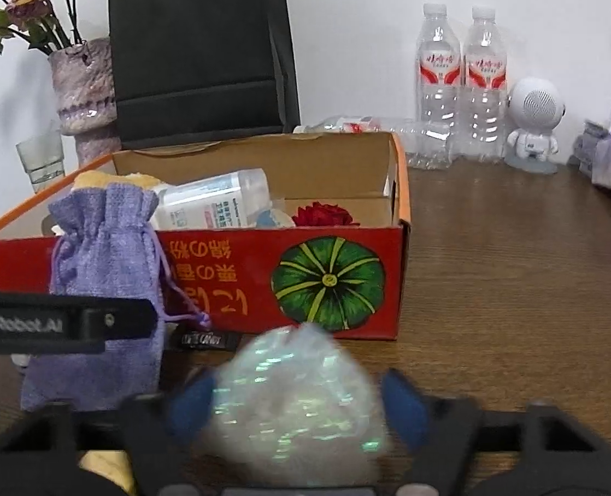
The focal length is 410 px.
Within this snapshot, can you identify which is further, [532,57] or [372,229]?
[532,57]

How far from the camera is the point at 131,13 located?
0.48 metres

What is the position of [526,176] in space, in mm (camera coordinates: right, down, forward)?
(295, -100, 482)

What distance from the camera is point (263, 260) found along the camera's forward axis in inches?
8.26

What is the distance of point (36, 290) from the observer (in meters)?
0.26

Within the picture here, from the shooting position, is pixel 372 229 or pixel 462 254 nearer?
pixel 372 229

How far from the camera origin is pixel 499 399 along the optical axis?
0.580 ft

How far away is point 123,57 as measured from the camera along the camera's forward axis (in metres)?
0.51

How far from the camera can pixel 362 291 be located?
20.9 centimetres

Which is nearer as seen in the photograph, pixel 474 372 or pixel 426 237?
pixel 474 372

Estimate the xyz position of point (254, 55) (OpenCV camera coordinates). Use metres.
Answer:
(-0.064, -0.247, 0.475)

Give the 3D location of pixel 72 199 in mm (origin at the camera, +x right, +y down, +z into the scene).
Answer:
(-125, -28, 192)

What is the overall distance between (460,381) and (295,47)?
1.774 feet

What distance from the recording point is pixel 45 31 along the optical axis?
491mm

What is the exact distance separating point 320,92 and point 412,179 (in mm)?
224

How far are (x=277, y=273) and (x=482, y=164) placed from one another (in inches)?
17.12

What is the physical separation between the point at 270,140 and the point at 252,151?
2.4cm

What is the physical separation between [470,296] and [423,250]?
0.231ft

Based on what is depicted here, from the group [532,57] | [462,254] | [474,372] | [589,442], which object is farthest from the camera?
[532,57]

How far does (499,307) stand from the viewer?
24.2cm

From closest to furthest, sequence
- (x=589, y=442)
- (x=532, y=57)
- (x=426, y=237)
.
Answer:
(x=589, y=442) → (x=426, y=237) → (x=532, y=57)

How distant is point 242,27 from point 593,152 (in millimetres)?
498

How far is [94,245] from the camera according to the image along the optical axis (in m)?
0.19
